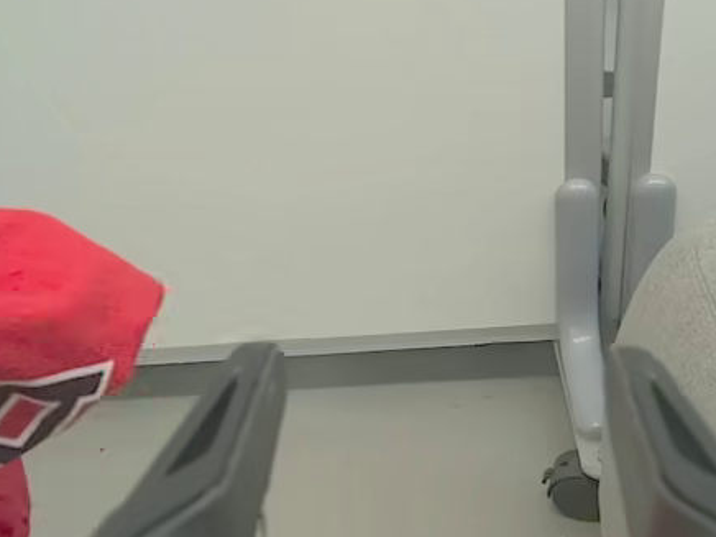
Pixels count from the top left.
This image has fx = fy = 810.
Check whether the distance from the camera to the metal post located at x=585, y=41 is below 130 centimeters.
yes
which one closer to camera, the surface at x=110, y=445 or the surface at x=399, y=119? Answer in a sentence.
Comparing the surface at x=110, y=445 with the surface at x=399, y=119, the nearer to the camera is the surface at x=399, y=119.
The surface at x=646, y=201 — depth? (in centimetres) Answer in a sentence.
The surface at x=646, y=201 is at a depth of 76.6 centimeters.
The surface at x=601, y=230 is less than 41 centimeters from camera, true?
no
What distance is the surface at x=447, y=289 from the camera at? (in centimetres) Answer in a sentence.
In camera coordinates, the surface at x=447, y=289 has a depth of 85.3 centimeters.
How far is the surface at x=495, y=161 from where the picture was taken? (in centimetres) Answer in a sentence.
The surface at x=495, y=161 lies at roughly 77.9 centimeters from the camera.
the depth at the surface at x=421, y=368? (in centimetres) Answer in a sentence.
Measured from the camera, the surface at x=421, y=368 is 97.5 centimeters away.
